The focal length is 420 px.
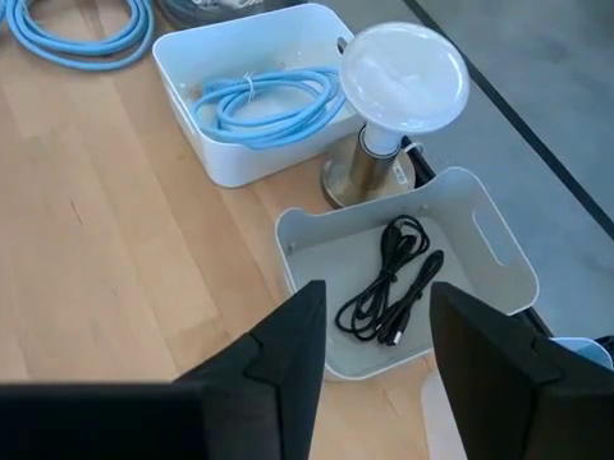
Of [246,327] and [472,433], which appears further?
[246,327]

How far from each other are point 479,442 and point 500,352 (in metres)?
0.022

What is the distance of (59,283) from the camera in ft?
1.180

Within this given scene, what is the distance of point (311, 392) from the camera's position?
0.271 ft

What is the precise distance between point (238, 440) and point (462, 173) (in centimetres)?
36.4

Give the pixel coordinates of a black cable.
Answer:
[384, 280]

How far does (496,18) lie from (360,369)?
2305 mm

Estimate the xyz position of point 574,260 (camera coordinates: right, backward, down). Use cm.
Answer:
(100.2, -146.3, 11.3)

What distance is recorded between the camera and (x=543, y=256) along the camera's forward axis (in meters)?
1.449

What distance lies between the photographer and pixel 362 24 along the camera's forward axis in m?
1.869

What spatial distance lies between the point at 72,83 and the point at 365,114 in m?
0.340

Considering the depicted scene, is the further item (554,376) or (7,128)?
(7,128)

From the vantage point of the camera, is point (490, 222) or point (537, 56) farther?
point (537, 56)

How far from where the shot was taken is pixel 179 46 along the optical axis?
40.0 cm

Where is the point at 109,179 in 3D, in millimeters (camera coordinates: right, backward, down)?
(-185, -409, -48)

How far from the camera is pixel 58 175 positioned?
1.324ft

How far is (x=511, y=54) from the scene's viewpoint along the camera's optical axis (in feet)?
6.395

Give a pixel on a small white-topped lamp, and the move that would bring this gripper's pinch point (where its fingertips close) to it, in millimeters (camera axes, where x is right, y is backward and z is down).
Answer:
[403,77], offset (49, -181, -126)

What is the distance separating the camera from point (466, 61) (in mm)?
1872

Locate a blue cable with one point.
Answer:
(261, 95)
